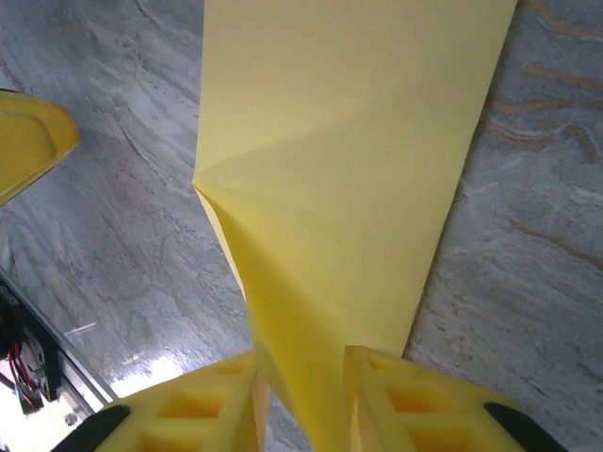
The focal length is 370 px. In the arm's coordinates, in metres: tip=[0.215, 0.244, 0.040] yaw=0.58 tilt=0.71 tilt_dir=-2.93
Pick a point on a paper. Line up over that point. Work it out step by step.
Paper: pixel (342, 105)
Spot straight below the gripper: (355, 329)
Offset right in the picture ~ -0.005 m
Offset up in the picture ~ 0.065 m
Picture right, in the arm's axes = (cos(yaw), sin(yaw)) = (cos(0.58), sin(0.58)) = (0.836, 0.548)
Picture up, in the arm's axes = (-sin(yaw), cos(yaw)) = (-0.548, 0.836)
Move = offset right * picture right + offset up * picture up = -0.005 * (0.836, 0.548) + 0.065 * (-0.548, 0.836) = (-0.040, 0.052) m
New position = tip + move = (0.215, 0.244) + (-0.040, 0.052) = (0.175, 0.296) m
Length of the move = sqrt((-0.040)**2 + 0.052**2) = 0.066 m
Lined up before the move (within 0.02 m)? 0.066 >= 0.02, so no
